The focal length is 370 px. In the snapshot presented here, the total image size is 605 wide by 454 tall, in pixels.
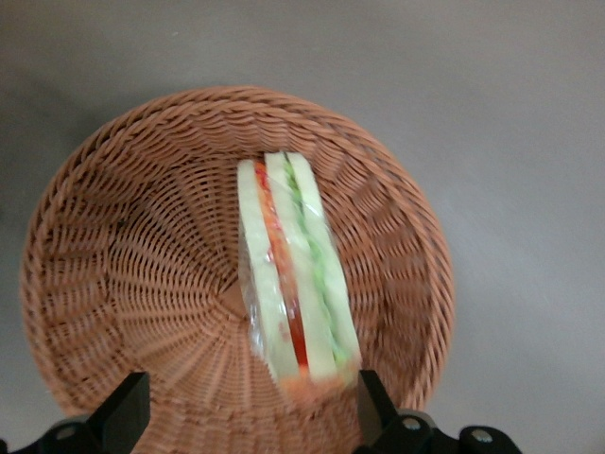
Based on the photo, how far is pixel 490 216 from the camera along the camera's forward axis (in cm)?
28.5

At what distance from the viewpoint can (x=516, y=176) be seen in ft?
0.92

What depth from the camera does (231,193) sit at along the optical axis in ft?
0.88

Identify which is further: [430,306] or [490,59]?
[490,59]

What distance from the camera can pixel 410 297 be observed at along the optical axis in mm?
257

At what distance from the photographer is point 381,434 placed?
0.335 ft

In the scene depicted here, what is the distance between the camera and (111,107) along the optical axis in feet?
0.89

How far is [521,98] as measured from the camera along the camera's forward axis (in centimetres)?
27.2

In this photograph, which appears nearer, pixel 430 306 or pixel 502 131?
pixel 430 306

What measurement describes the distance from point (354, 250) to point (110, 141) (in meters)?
0.18

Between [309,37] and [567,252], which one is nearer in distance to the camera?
[309,37]

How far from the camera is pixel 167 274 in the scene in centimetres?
27.2

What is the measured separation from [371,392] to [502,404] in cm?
24.5

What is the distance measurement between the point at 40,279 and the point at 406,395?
253 mm

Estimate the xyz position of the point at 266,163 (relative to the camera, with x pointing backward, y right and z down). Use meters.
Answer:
(-0.223, -0.024, -0.042)

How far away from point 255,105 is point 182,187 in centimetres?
8.7

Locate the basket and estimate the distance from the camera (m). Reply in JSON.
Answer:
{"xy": [105, 256], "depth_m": 0.265}

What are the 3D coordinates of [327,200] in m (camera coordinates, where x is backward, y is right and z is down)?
(-0.268, 0.016, -0.023)

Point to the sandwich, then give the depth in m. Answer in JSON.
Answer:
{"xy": [295, 274], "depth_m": 0.187}
